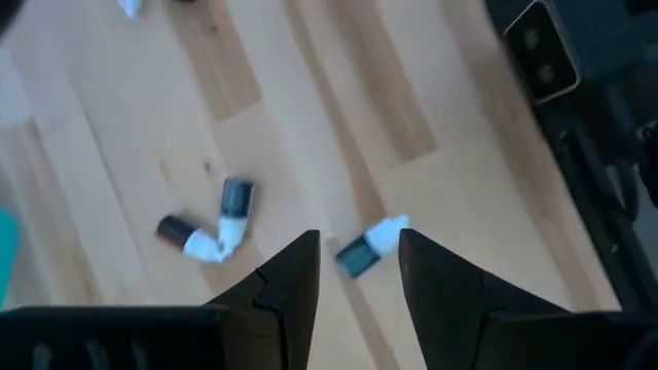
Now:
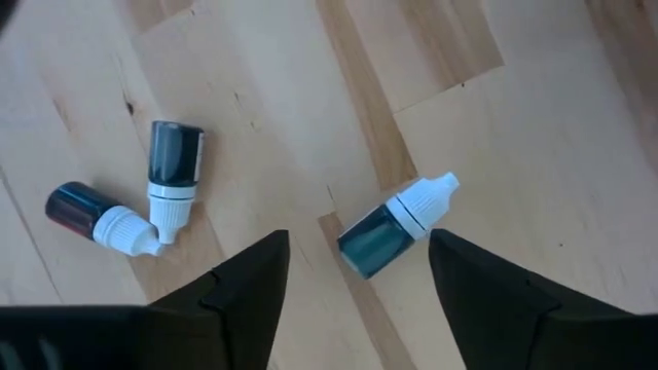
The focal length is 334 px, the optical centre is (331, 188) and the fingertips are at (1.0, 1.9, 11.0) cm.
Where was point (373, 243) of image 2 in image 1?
[357, 257]
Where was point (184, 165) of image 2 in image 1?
[243, 207]
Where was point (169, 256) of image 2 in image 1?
[227, 263]
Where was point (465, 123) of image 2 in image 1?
[415, 184]
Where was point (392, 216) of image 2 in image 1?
[369, 240]
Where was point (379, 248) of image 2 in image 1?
[361, 260]
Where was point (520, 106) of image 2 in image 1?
[449, 175]
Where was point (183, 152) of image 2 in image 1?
[243, 199]
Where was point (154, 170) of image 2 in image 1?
[224, 209]
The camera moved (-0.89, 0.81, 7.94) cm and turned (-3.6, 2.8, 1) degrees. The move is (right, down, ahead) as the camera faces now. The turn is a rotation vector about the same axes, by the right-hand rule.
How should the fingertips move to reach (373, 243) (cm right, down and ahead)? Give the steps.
Same point in image 1: (357, 257)
Lens distortion: small
Corrected for the turn = (357, 257) rotated by (3.6, -2.8, -1) degrees = (341, 235)
Parallax in x = 341 - 373 = -32 px
Pixels from centre = 341 - 331 = 10 px
Depth = (focal length * move right - pixels from centre * move ahead) / parallax = (334 * (-0.89) - 10 * 7.94) / (-32) = (-297.26 - 79.4) / (-32) = -376.66 / (-32) = 11.8 cm
Right of the camera = (x - centre x) * depth / focal length = (373 - 331) * 11.8 / 334 = 1.5 cm
Down from the camera = (y - centre y) * depth / focal length = (243 - 188) * 11.8 / 334 = 1.9 cm
From the fingertips = (right, down, depth) - fingertips = (1.5, 1.9, 11.8) - (1.0, 1.9, 11.0) = (0.5, 0.0, 0.8) cm
Between the fingers? maybe
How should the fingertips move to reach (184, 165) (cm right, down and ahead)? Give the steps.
Same point in image 1: (243, 207)
Lens distortion: small
Corrected for the turn = (243, 207) rotated by (3.6, -2.8, -1) degrees = (226, 188)
Parallax in x = 226 - 184 = 42 px
Pixels from centre = 226 - 331 = -105 px
Depth = (focal length * move right - pixels from centre * move ahead) / parallax = (334 * (-0.89) - (-105) * 7.94) / 42 = (-297.26 - (-833.7)) / 42 = 536.44 / 42 = 12.8 cm
Right of the camera = (x - centre x) * depth / focal length = (184 - 331) * 12.8 / 334 = -5.6 cm
Down from the camera = (y - centre y) * depth / focal length = (165 - 188) * 12.8 / 334 = -0.9 cm
From the fingertips = (right, down, depth) - fingertips = (-5.6, -0.9, 12.8) - (1.0, 1.9, 11.0) = (-6.6, -2.8, 1.8) cm
Between the fingers? no
